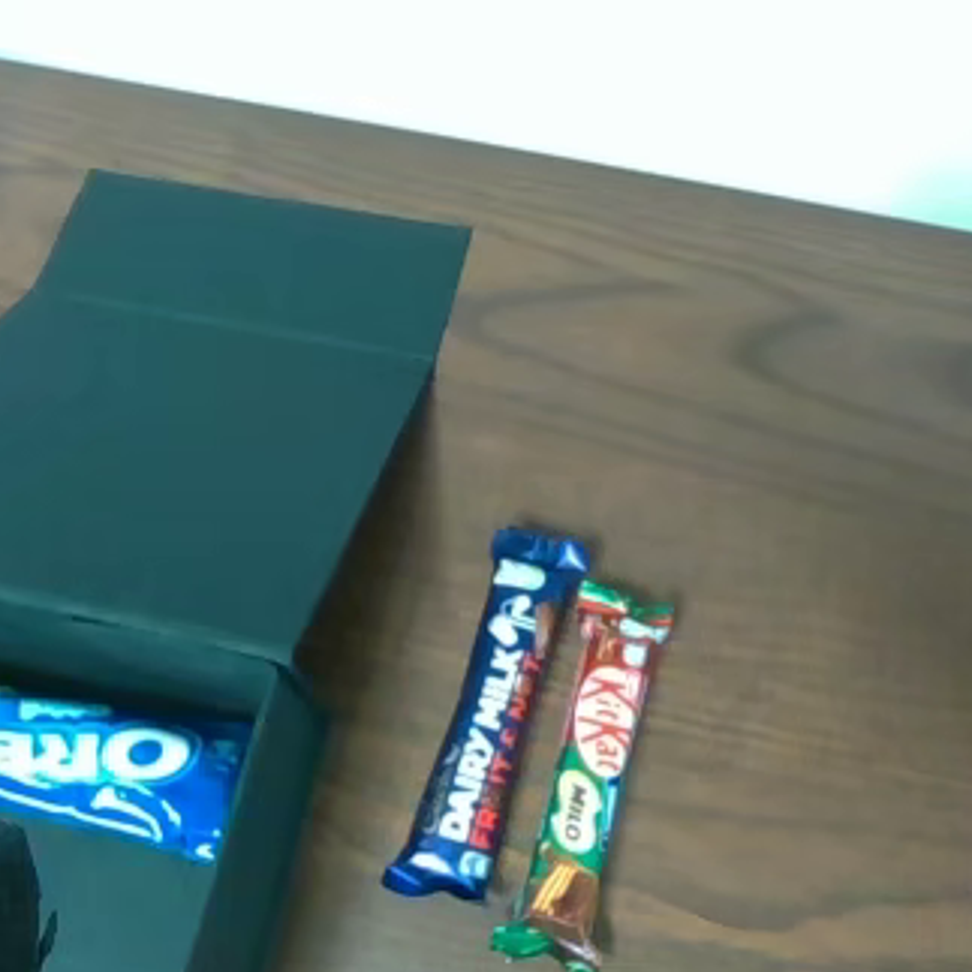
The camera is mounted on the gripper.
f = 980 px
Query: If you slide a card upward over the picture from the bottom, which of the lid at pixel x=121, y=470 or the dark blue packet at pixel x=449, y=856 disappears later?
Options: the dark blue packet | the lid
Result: the lid
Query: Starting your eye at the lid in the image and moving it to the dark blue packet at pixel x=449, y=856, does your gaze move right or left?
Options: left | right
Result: right
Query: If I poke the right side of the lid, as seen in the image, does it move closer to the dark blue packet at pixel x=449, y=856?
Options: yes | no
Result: no
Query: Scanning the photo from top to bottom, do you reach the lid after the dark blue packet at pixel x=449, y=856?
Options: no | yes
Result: no
